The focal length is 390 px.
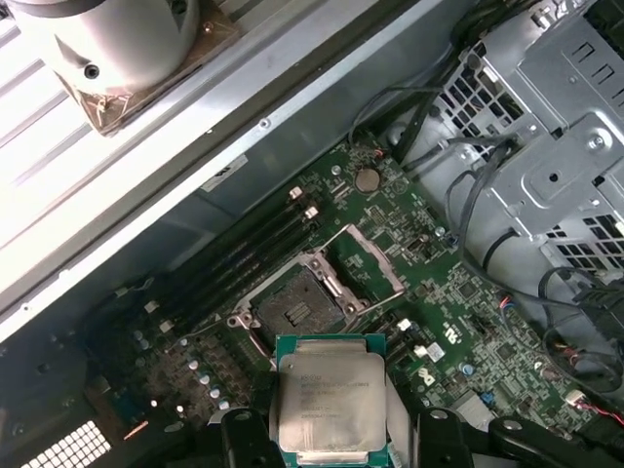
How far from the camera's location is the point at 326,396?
155 millimetres

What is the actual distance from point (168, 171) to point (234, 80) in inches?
8.52

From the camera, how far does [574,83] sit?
0.808 ft

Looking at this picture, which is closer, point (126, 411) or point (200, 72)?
point (126, 411)

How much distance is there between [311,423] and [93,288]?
0.166m

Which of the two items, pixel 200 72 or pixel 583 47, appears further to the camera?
pixel 200 72

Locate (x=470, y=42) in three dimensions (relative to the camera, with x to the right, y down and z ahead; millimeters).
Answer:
(113, -138, 269)

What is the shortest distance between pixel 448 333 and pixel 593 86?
0.662 ft

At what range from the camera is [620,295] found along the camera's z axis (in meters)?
0.243

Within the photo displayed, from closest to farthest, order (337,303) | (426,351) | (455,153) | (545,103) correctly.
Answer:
1. (545,103)
2. (426,351)
3. (337,303)
4. (455,153)

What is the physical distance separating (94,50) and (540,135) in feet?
1.102

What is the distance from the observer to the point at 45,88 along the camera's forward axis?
0.365 m

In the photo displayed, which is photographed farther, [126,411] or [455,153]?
[455,153]

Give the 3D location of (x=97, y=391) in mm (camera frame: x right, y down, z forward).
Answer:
(-163, 118, 295)

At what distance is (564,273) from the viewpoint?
0.334m

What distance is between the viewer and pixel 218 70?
36.0 centimetres

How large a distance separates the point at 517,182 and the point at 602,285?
0.134 meters

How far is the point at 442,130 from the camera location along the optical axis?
34.8 cm

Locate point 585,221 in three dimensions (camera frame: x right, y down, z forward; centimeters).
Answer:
(19.7, -1.2, 27.4)

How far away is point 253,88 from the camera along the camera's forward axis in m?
0.358

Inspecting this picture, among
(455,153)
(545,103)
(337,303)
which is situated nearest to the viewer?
(545,103)

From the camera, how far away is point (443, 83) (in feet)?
1.024

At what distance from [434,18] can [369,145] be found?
115mm
